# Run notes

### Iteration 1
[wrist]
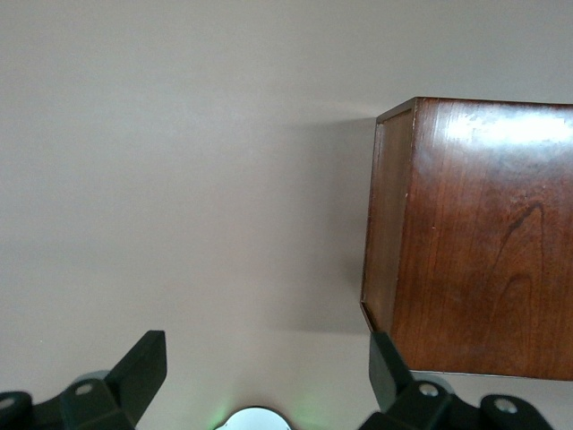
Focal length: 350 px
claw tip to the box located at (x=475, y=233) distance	34.8 centimetres

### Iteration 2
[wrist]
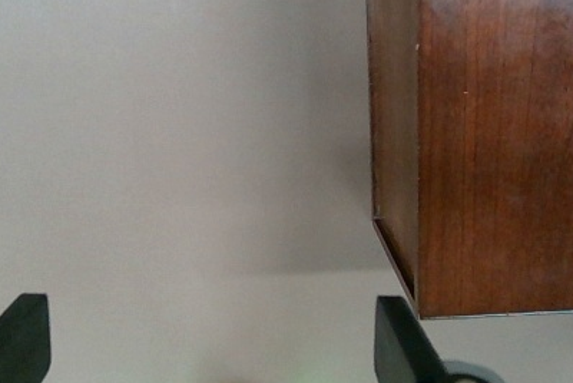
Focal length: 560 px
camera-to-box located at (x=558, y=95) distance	42.4 centimetres
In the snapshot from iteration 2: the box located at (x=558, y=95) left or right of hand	Right
